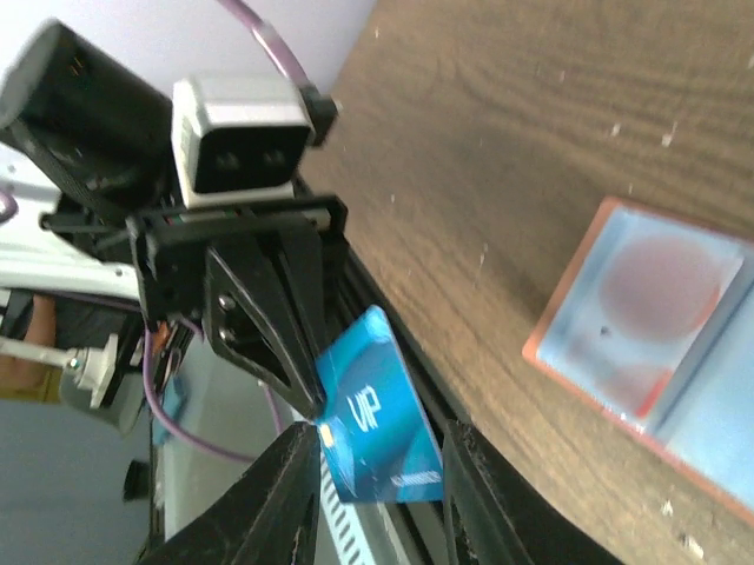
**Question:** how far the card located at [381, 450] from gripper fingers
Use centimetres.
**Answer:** approx. 5.5 centimeters

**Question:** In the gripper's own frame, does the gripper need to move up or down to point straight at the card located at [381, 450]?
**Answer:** down

